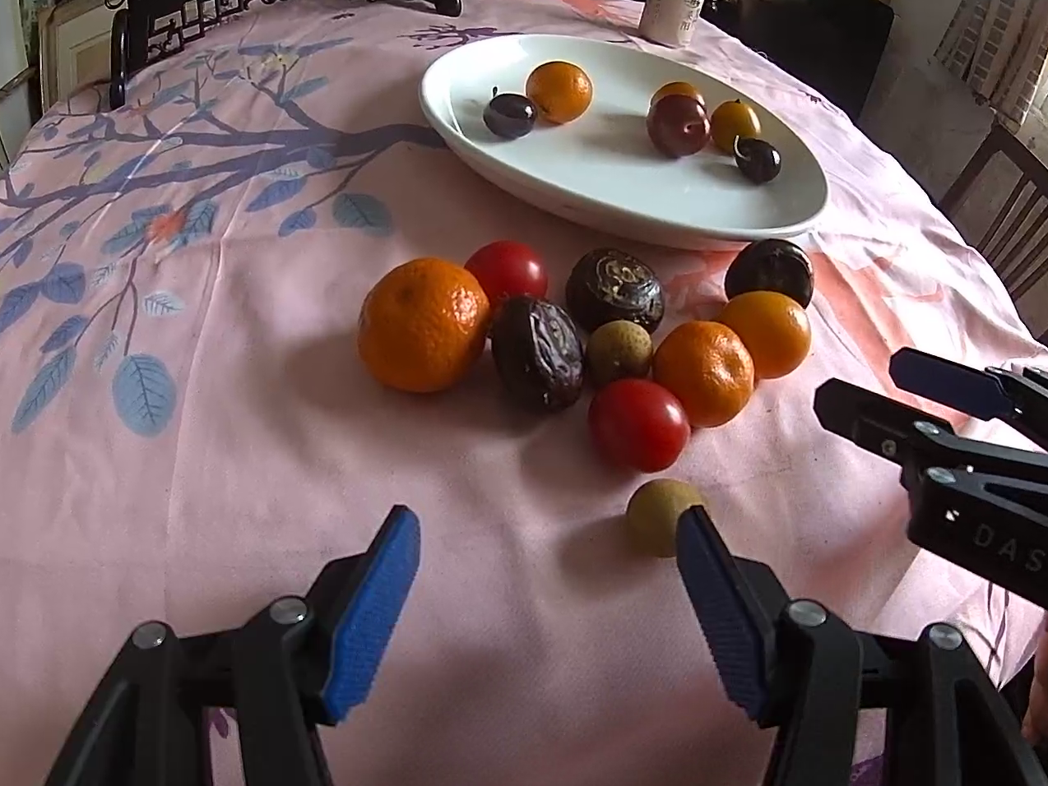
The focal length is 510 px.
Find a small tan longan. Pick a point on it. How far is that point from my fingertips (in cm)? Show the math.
Where the fingertips would meet: pixel (544, 514), depth: about 13.1 cm
Small tan longan: pixel (660, 516), depth: about 13.7 cm
Ahead = object depth - fingertip depth = 13.7 - 13.1 = 0.6 cm
Right of the fingertips: about 3.3 cm
Down from the fingertips: about 0.3 cm
Distance = sqrt(ahead^2 + right^2 + down^2) = sqrt(0.6^2 + 3.3^2 + 0.3^2) = 3.4 cm
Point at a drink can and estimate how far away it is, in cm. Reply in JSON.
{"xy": [672, 6], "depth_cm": 44.4}
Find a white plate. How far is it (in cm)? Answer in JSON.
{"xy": [710, 207], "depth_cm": 26.2}
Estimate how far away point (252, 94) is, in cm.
28.9
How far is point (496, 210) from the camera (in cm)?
23.2
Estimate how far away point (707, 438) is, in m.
0.18
